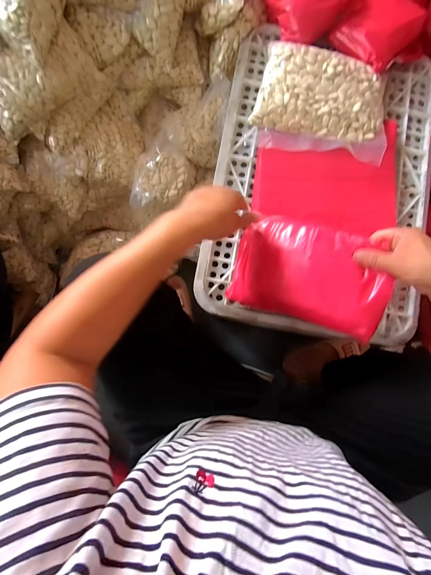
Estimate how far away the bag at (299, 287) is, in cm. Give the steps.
Edge pixels: (238, 251), (391, 298)
Physical size ≈ 24.4 cm
Size in pixels = √((391 - 238)² + (298 - 251)²) = 160 px
Focal length ≈ 270 px
Distance from the camera = focal length × physical size / size in pixels = 270 × 24.4 / 160 = 41.2 cm
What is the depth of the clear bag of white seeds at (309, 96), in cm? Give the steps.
Edge pixels: (248, 117), (386, 140)
Physical size ≈ 25.3 cm
Size in pixels = √((386 - 248)² + (140 - 117)²) = 140 px
Distance from the camera = focal length × physical size / size in pixels = 270 × 25.3 / 140 = 48.8 cm
